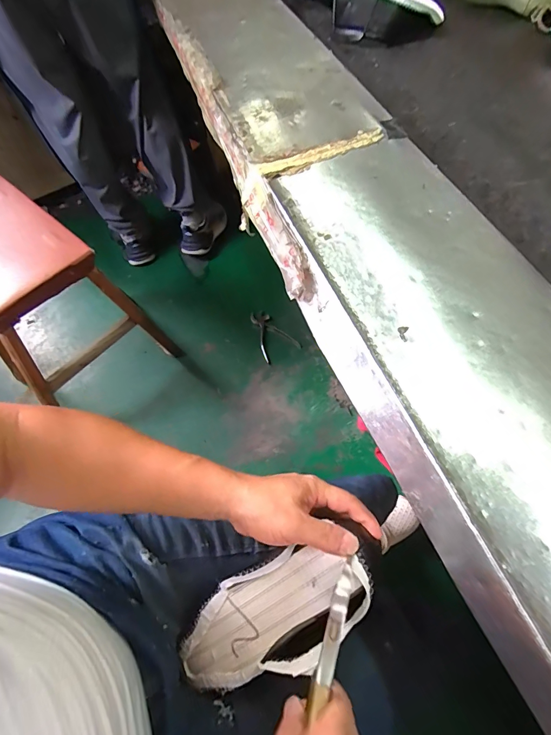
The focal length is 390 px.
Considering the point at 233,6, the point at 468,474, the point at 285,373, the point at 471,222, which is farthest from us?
the point at 285,373

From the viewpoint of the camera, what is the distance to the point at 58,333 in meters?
1.273

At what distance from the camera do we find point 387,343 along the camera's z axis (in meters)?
0.398

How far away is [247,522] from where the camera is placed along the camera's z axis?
343 millimetres

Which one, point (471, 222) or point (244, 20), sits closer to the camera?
point (471, 222)

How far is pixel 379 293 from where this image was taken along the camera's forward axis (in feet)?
1.405

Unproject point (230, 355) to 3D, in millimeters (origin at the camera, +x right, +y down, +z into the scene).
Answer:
(-132, -36, 1141)

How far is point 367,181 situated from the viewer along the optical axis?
20.02 inches

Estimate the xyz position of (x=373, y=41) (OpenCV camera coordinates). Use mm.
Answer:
(182, -606, 718)

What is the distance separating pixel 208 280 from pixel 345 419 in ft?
2.098

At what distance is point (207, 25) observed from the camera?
70.8 centimetres

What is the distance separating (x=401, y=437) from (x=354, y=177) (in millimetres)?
356

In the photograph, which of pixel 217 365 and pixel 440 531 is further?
pixel 217 365

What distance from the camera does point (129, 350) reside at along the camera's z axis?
114.2 centimetres

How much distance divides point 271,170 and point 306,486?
0.411 metres

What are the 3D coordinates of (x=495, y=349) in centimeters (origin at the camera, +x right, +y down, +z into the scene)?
(21.7, -1.8, 38.1)

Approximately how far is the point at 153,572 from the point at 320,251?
0.400 m

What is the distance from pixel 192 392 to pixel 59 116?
0.737 m

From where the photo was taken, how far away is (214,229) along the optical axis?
49.71 inches

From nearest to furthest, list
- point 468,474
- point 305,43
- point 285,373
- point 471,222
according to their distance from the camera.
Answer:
point 468,474 < point 471,222 < point 305,43 < point 285,373

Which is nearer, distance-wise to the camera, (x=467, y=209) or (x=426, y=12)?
(x=467, y=209)

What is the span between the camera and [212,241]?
127.5 centimetres

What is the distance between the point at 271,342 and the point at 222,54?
26.58 inches
